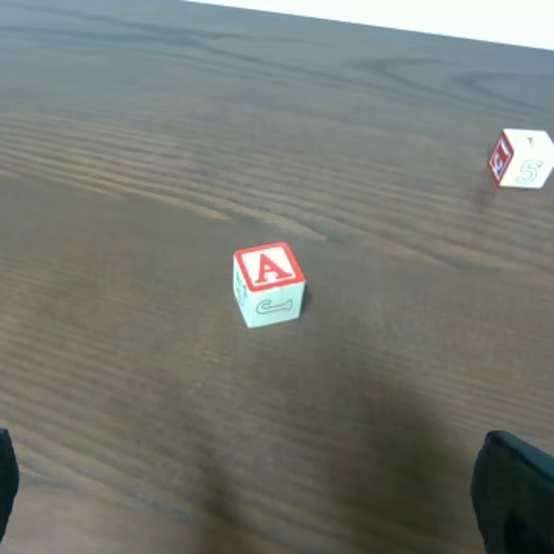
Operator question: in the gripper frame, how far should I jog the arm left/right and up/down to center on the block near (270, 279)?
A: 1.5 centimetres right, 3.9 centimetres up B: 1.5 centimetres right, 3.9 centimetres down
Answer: B
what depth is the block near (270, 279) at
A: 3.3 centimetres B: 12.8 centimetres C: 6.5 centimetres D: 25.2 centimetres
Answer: D
